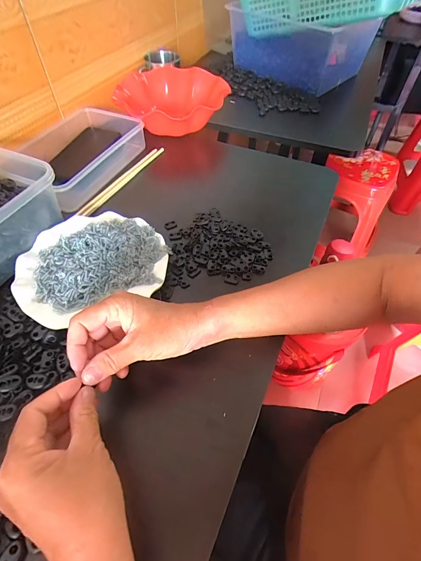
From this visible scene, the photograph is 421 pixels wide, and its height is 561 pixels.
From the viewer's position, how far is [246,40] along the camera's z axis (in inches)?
32.12

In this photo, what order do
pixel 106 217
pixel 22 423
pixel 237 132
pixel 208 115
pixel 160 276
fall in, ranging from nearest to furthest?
pixel 22 423
pixel 160 276
pixel 106 217
pixel 208 115
pixel 237 132

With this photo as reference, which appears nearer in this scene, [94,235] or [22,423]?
[22,423]

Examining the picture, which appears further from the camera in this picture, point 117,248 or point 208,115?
point 208,115

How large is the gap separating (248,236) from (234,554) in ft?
1.270

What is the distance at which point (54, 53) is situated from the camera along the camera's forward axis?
532 millimetres

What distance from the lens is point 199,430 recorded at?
364 mm

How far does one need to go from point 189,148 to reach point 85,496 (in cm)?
61.5

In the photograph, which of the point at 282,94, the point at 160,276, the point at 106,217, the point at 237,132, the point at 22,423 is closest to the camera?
the point at 22,423

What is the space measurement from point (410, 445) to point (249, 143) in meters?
0.626

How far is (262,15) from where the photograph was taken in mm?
760

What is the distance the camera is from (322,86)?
0.763 m

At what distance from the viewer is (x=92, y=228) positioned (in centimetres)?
41.8

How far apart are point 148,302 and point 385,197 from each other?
111.2cm

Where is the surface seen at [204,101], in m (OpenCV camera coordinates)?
(-0.013, -0.391, 0.682)

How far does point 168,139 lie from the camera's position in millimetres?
640

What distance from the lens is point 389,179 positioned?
42.67 inches

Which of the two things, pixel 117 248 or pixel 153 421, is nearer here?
pixel 153 421

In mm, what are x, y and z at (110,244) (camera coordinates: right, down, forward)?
(-130, -47, 405)

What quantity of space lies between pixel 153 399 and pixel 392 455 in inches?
9.60

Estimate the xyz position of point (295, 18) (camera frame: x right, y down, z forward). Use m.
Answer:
(0.193, -0.595, 0.705)

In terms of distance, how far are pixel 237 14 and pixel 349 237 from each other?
45.38 inches

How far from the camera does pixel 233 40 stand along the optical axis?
0.859m
